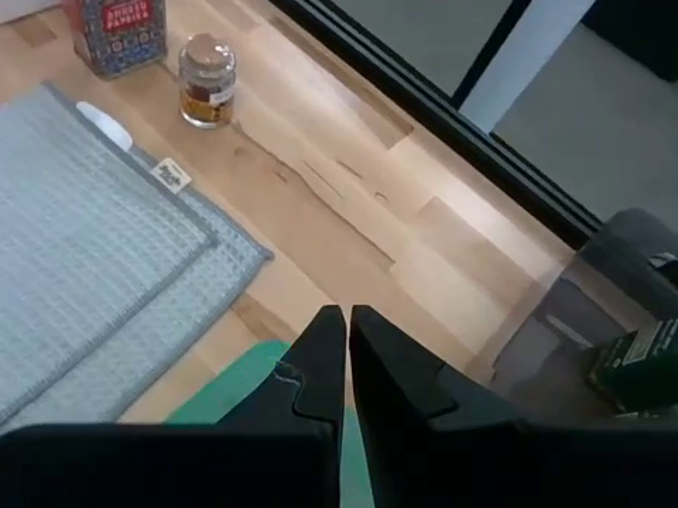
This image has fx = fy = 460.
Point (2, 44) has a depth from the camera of 13.3 inches.
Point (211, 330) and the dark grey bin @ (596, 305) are 11.1 inches apart.
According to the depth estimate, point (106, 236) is 11.2 inches from the camera.
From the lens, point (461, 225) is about 14.6 inches away.
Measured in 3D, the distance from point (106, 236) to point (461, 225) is 10.2 inches.
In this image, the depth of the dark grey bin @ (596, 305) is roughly 14.0 inches.
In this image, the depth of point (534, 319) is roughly 13.5 inches.
